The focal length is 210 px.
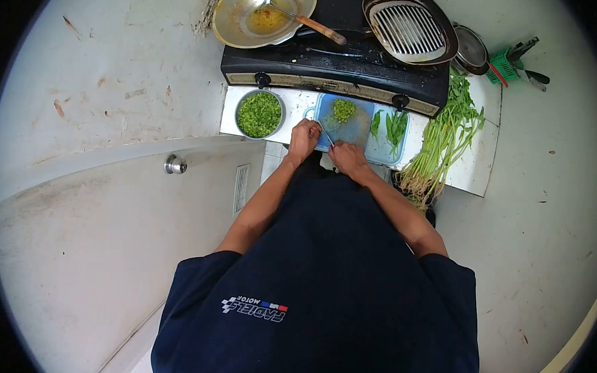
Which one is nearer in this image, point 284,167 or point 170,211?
point 284,167

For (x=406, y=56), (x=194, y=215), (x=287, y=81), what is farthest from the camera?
(x=194, y=215)

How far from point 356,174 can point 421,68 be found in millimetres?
377

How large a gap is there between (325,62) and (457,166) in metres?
0.589

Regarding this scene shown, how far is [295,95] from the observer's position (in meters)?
0.654

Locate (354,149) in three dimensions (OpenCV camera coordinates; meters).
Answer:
(0.163, -0.108, 0.578)

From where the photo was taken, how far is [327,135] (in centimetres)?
63.8

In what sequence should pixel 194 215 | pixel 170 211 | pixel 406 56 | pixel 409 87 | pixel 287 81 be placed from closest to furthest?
pixel 406 56, pixel 409 87, pixel 287 81, pixel 170 211, pixel 194 215

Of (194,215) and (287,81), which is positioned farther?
(194,215)

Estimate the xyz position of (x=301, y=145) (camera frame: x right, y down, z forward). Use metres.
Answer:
(0.007, -0.113, 0.569)

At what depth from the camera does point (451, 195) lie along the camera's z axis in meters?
0.832

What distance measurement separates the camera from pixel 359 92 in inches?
21.78

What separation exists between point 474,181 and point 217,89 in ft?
3.406

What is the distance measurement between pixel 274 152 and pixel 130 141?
4.420 ft

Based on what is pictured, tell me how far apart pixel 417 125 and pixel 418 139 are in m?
0.047

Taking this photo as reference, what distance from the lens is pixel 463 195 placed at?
73.3 centimetres

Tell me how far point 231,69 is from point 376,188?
55.6cm

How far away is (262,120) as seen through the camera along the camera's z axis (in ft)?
2.080

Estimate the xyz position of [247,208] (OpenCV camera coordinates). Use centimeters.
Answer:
(-10.9, 4.7, 43.3)

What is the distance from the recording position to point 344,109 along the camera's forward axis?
607mm

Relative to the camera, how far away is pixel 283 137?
0.699 meters

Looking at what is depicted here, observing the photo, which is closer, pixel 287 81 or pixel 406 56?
pixel 406 56

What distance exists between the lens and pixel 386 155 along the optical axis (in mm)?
637
